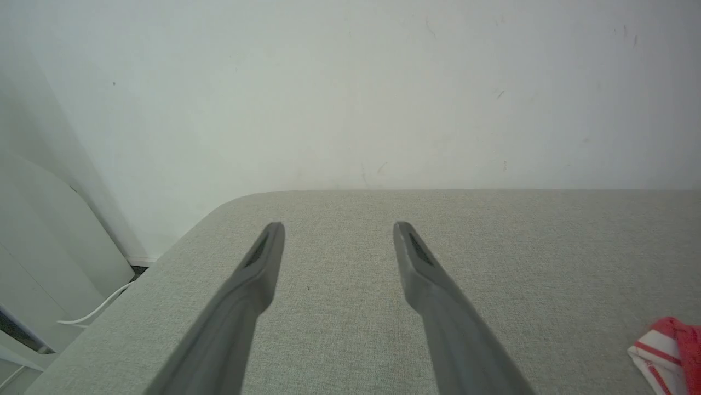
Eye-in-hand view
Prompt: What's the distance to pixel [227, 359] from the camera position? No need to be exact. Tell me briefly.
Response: Its depth is about 2 in.

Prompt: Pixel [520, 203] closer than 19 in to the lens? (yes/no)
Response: yes

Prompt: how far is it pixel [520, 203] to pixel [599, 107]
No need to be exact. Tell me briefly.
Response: Somewhere around 9 in.

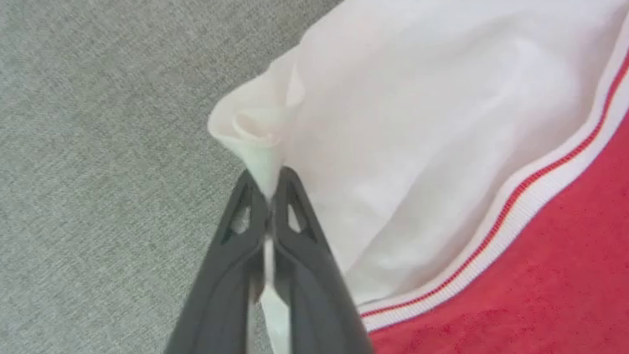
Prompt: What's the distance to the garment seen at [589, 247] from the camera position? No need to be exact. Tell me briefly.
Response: Its depth is about 6 in.

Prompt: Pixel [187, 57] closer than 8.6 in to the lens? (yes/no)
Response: yes

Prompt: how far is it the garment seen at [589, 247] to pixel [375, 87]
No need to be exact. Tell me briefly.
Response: Somewhere around 3 in.

